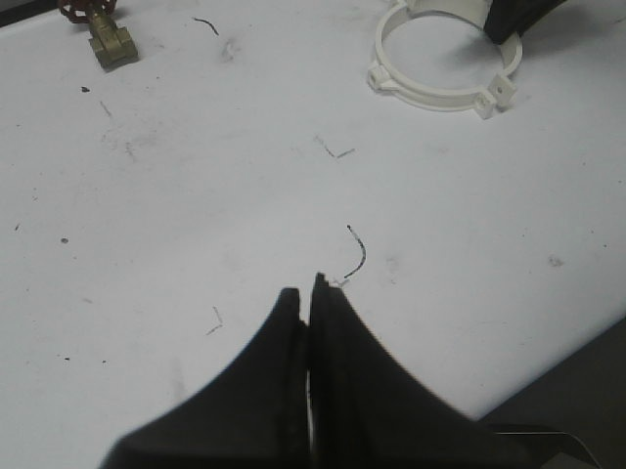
<question>does the camera sit more than 30 cm from the surface at [218, 28]
True or false?</question>
<answer>True</answer>
<question>does the camera sit more than 60 cm from the surface at [432, 87]
True or false?</question>
<answer>False</answer>
<question>does the camera sit more than 50 cm from the surface at [482, 100]
True or false?</question>
<answer>False</answer>
